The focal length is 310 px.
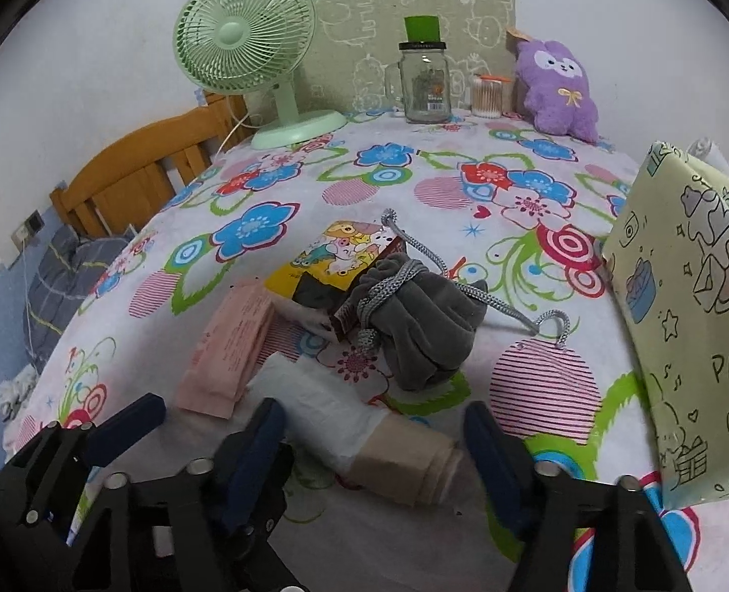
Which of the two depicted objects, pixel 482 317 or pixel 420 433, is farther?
pixel 482 317

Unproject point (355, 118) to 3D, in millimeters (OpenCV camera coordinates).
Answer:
(-19, -334, 515)

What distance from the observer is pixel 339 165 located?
33.4 cm

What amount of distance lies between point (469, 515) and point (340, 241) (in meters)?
0.15

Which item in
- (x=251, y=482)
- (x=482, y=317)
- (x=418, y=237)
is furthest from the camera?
(x=418, y=237)

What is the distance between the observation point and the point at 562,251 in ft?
0.61

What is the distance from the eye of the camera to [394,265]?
0.447ft

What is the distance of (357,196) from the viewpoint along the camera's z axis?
269 mm

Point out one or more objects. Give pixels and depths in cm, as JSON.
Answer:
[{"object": "pouch", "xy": [422, 323], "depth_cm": 12.1}, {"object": "rolled cloth", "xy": [376, 434], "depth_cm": 10.5}, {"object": "packet", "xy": [230, 348], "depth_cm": 15.5}]

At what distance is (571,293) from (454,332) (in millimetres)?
99

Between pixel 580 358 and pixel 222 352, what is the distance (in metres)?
0.19

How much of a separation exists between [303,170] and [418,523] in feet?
1.16

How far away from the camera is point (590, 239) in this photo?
0.622ft

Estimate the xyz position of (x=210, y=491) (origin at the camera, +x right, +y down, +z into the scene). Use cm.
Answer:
(-4.3, 5.2, 6.5)

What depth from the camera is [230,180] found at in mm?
378

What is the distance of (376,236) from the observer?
180mm

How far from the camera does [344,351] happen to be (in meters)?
0.15

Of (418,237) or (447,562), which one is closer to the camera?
(447,562)
